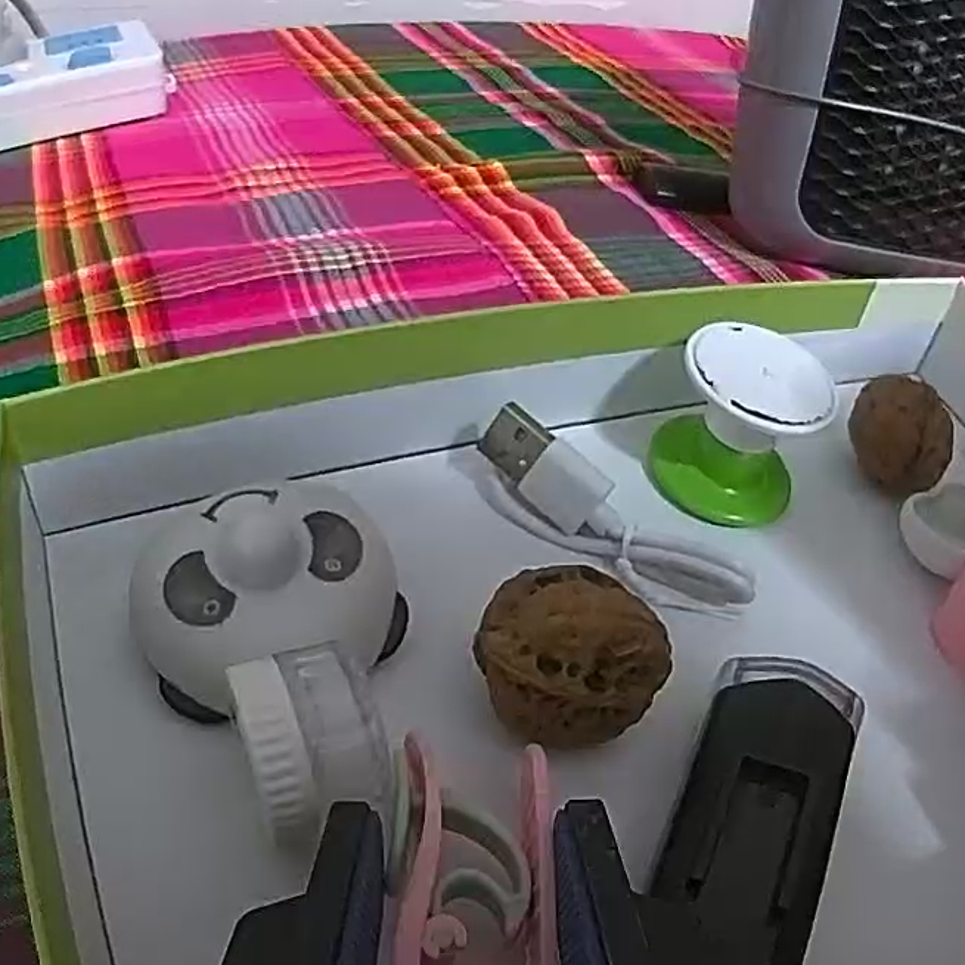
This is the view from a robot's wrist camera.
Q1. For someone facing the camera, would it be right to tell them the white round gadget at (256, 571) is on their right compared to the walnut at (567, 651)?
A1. yes

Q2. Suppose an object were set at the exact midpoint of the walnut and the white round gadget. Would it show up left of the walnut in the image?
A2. yes

